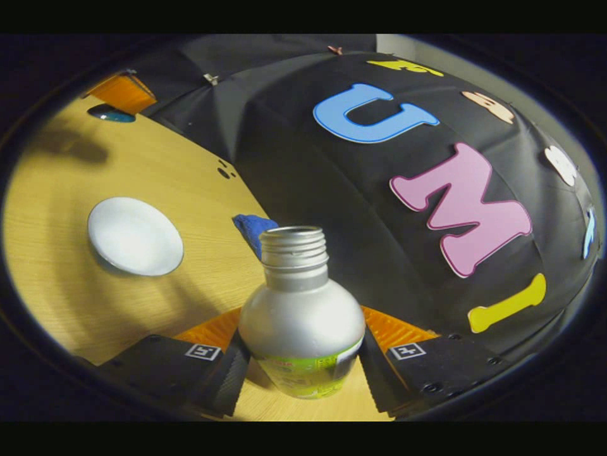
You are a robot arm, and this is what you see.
proximity winner the spot at [289, 196] vs the spot at [313, 329]: The spot at [313, 329].
the spot at [332, 129] → the spot at [353, 353] length: 63 centimetres.
distance the spot at [227, 332] to the spot at [288, 320]: 4 centimetres.
